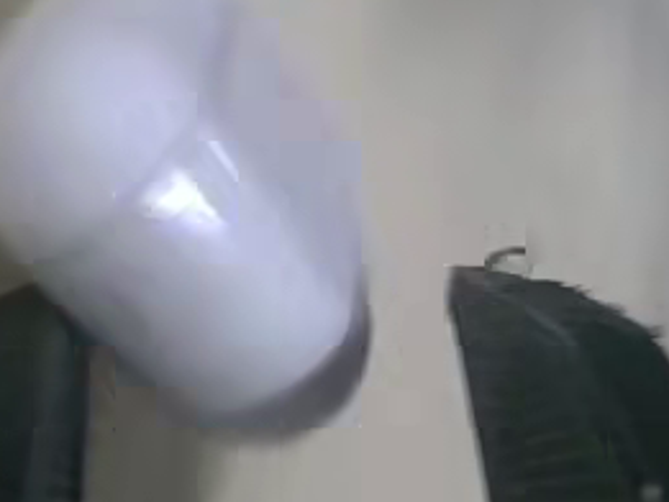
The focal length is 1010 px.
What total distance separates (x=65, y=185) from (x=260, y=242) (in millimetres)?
17

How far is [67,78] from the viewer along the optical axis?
0.232ft

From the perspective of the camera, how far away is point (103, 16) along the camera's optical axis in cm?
7.4

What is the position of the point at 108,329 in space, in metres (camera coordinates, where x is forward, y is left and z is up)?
(0.078, 0.018, -0.006)

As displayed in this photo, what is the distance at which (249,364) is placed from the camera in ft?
0.26

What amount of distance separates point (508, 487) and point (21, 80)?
49mm

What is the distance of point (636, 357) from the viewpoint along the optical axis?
77 mm

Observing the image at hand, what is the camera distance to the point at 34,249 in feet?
0.24

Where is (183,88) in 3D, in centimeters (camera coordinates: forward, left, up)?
(7.4, 1.1, 1.2)

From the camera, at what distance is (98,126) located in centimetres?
7.0

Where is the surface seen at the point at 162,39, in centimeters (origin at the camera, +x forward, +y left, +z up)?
(7.6, 1.3, 1.6)

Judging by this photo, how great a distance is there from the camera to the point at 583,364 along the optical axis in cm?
7.5

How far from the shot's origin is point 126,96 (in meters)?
0.07

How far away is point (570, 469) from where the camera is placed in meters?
0.07
